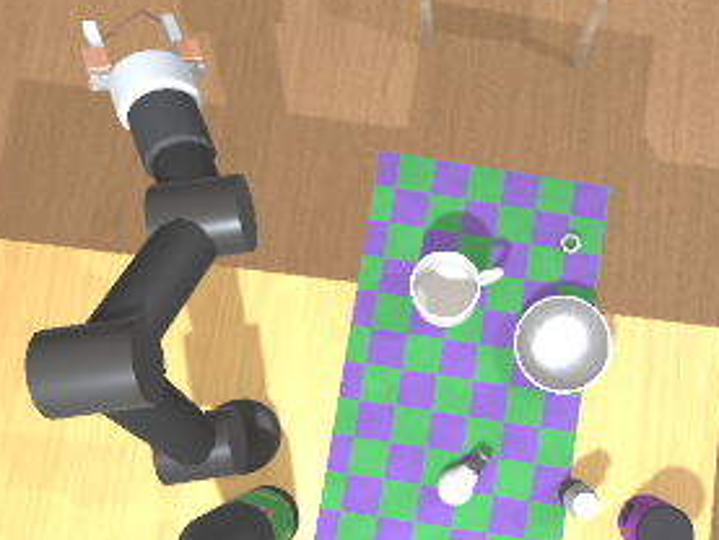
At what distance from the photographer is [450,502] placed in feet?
3.420

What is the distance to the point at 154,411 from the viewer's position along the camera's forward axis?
754mm

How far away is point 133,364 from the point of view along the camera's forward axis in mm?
667

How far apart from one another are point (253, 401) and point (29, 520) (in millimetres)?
333

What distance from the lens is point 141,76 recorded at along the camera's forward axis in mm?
827

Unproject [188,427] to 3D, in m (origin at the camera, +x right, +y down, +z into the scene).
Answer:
(-0.163, 0.154, 0.821)

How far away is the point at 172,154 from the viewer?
79.6 cm

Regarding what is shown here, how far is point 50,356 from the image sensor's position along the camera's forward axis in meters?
0.673

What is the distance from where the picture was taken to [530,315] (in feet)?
3.525

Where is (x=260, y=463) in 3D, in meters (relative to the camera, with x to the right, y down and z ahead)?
(-0.124, 0.253, 1.082)

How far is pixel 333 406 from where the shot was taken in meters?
1.116

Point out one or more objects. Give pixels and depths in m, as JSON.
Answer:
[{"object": "mug", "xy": [447, 286], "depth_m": 1.117}, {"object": "bowl", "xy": [561, 343], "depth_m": 1.088}]
